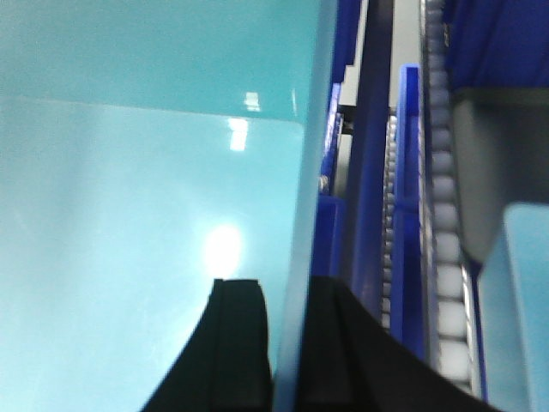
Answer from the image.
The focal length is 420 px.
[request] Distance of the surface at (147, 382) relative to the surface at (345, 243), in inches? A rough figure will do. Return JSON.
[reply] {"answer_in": 8}
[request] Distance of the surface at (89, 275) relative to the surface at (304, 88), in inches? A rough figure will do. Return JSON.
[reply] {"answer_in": 6}
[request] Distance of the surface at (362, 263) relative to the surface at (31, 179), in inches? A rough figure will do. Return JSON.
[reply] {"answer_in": 10}
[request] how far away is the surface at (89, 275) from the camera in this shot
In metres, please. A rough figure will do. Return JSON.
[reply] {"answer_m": 0.21}
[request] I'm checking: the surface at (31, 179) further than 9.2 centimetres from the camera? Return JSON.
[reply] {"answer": true}
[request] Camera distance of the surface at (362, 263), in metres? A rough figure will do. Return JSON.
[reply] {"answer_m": 0.35}
